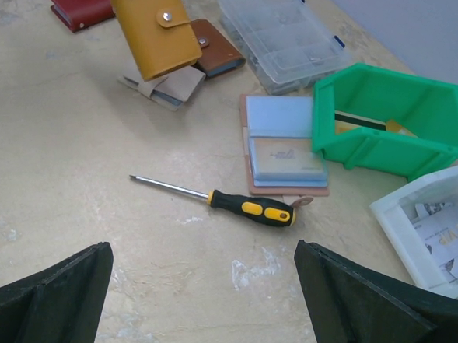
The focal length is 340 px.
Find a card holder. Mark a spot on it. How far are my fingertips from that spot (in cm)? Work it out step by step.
Where the fingertips would meet: pixel (204, 236), depth: about 14.8 cm
Card holder: pixel (151, 14), depth: about 38.1 cm
Ahead = object depth - fingertip depth = 38.1 - 14.8 = 23.3 cm
Right of the fingertips: about -6.4 cm
Down from the fingertips: about -21.0 cm
Total distance = sqrt(ahead^2 + right^2 + down^2) = sqrt(23.3^2 + (-6.4)^2 + (-21.0)^2) = 32.0 cm
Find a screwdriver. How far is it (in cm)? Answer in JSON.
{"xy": [267, 211], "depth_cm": 38.1}
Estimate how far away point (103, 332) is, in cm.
32.8
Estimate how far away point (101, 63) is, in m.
0.504
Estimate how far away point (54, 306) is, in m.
0.093
